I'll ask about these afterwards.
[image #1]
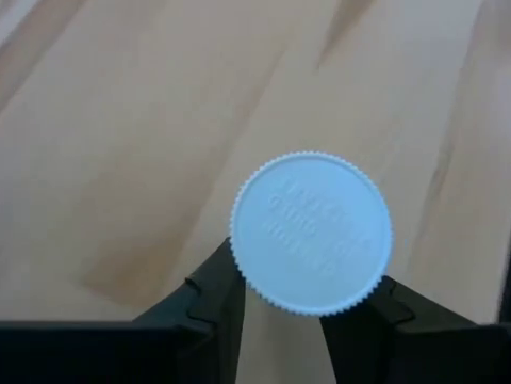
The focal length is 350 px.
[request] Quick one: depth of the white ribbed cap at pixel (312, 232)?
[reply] 0.058 meters
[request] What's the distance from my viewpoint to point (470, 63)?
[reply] 0.195 meters
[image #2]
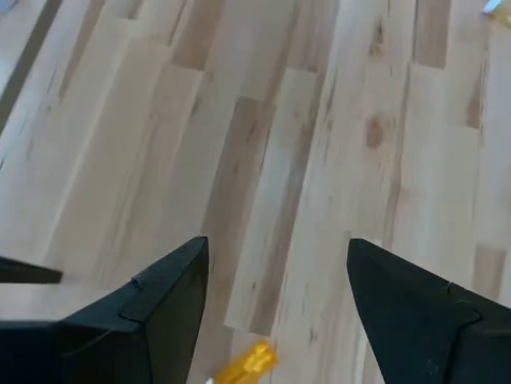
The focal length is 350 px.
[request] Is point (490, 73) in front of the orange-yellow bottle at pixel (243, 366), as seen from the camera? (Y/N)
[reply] N
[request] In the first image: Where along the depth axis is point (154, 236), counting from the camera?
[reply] 0.123 meters
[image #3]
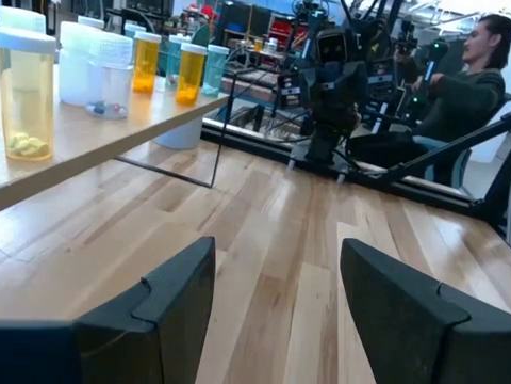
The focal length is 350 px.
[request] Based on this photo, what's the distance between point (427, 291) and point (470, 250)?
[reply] 0.585 meters
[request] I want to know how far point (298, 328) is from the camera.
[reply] 0.318 meters
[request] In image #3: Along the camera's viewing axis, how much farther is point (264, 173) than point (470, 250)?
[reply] 0.107 meters
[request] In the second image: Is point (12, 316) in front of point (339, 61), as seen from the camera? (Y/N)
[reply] Y
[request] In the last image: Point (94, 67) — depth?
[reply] 0.271 meters
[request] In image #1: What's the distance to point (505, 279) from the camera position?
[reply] 0.169 meters
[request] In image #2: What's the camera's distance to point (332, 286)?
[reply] 0.327 meters
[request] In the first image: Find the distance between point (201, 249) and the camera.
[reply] 0.128 meters
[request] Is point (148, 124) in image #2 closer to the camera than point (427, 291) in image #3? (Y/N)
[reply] N
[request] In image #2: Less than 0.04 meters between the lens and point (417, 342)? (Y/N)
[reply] N
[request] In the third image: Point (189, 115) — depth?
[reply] 0.355 meters
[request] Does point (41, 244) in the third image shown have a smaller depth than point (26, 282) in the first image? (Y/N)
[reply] N
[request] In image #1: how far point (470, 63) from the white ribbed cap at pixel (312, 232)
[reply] 0.194 meters
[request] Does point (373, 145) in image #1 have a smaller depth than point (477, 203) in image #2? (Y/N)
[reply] Y
